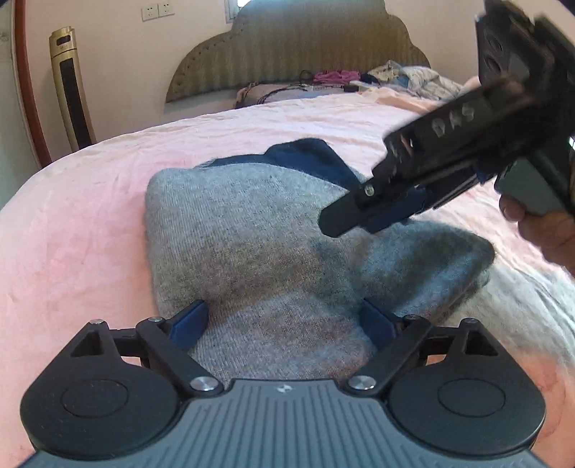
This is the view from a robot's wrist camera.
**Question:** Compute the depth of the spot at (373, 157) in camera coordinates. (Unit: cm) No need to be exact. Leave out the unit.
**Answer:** 34

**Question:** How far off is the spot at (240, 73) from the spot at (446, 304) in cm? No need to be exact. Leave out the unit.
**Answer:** 148

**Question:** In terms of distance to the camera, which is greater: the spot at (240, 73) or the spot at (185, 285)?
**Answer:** spot at (240, 73)

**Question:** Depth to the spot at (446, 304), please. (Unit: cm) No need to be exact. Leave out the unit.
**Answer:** 13

